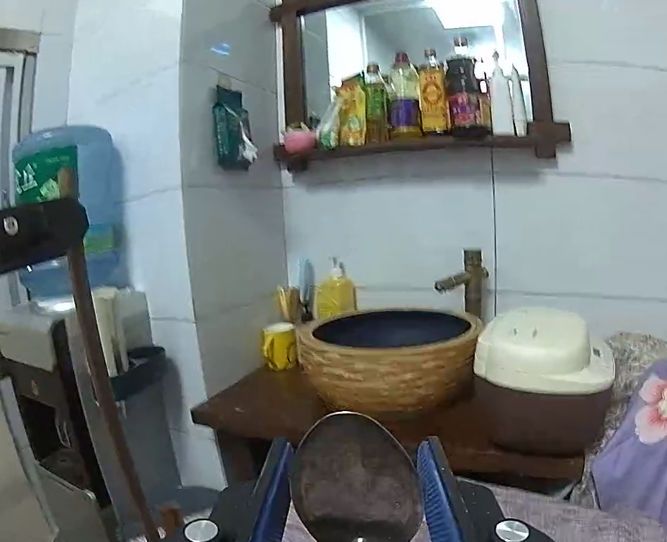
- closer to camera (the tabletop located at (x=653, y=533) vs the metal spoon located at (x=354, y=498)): the metal spoon
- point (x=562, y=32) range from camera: 86.9 centimetres
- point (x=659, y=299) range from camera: 84.9 centimetres
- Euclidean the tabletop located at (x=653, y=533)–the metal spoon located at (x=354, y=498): 49.9 centimetres
